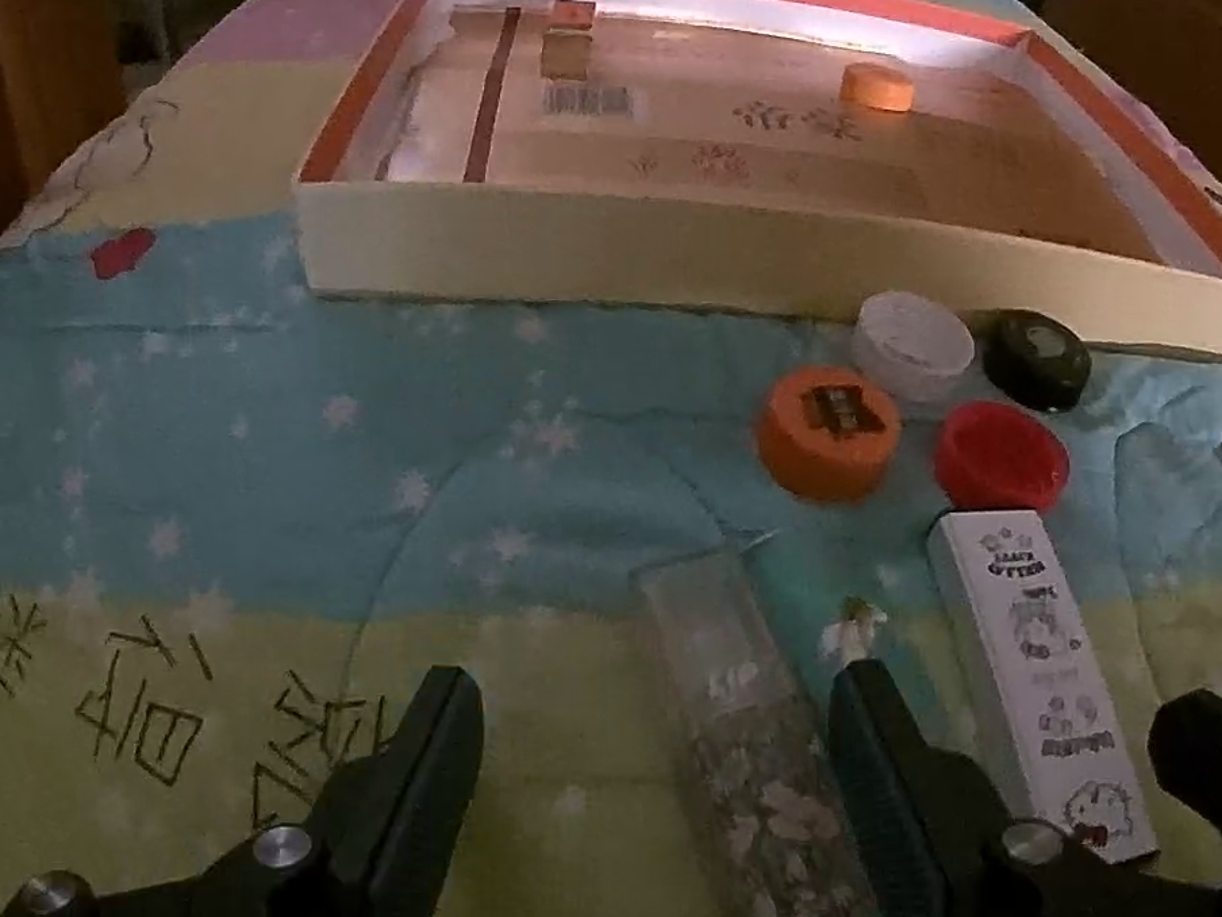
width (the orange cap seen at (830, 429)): 28 mm
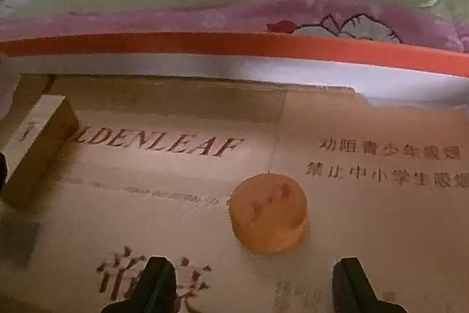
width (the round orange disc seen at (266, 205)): 29 mm
